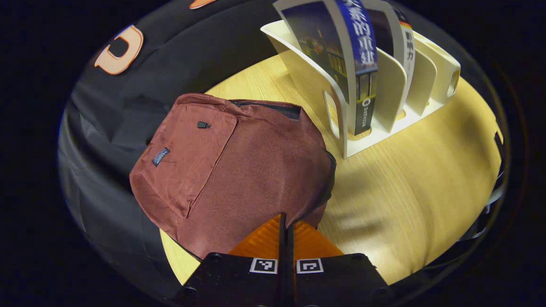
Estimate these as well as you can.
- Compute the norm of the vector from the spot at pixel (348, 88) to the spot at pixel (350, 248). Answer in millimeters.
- Around 238 millimeters.
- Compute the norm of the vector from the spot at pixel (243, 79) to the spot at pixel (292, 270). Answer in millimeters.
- Around 551 millimeters.
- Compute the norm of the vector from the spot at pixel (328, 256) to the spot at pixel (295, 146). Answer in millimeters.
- Around 134 millimeters.
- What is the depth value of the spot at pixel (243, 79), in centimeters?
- 45.6 centimeters, roughly.
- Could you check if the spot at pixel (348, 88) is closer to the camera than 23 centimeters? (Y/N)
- Y
